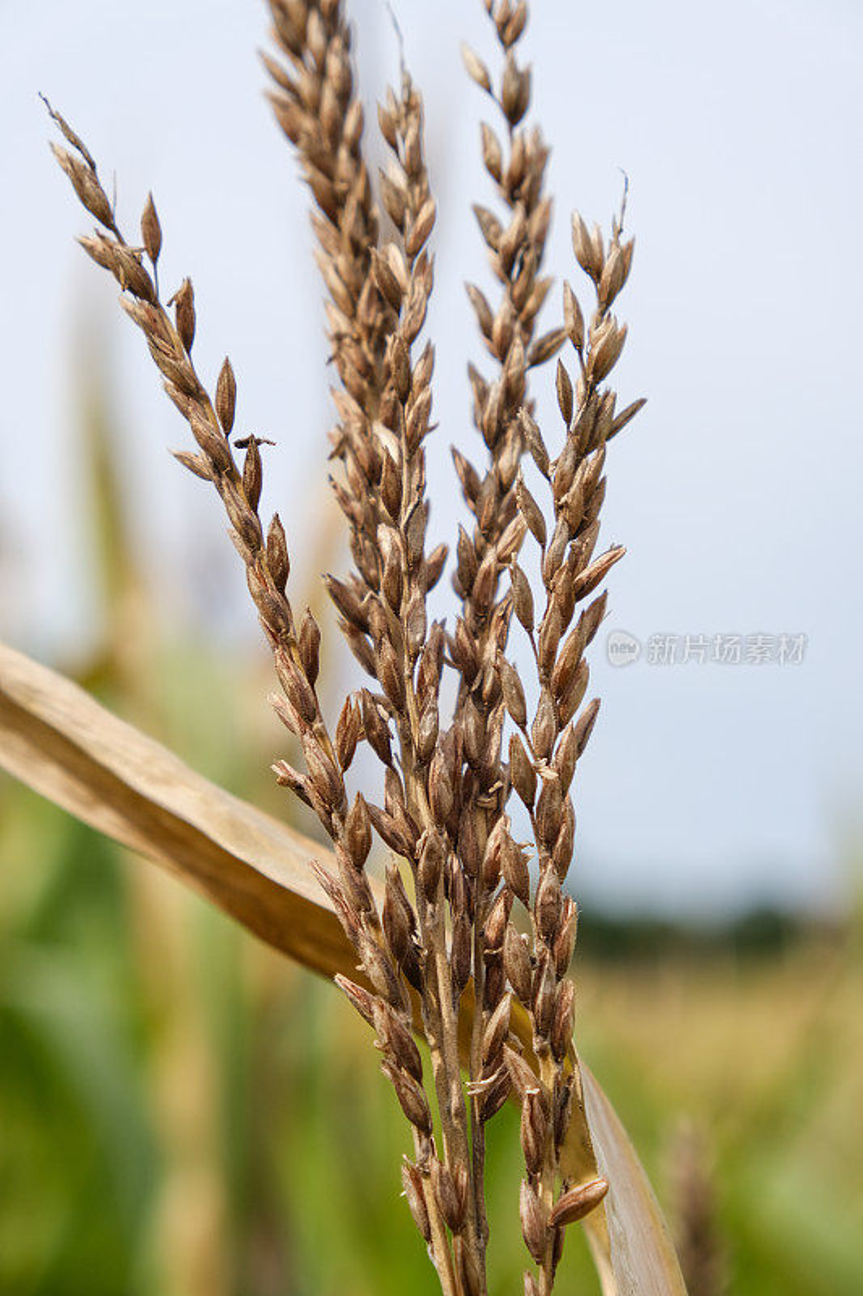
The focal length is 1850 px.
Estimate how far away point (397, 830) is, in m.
0.221
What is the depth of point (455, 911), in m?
0.223
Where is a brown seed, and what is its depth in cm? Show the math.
Pixel: (533, 1129)
Edges: (531, 1175), (533, 1089)
Apparent span = √((533 − 531)² + (1175 − 1089)²) = 86 px
Actual span ≈ 1.0 cm
Distance from the camera = focal length × actual span / apparent span = 1850 × 1.0 / 86 = 21.5 cm
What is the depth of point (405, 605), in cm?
22.4
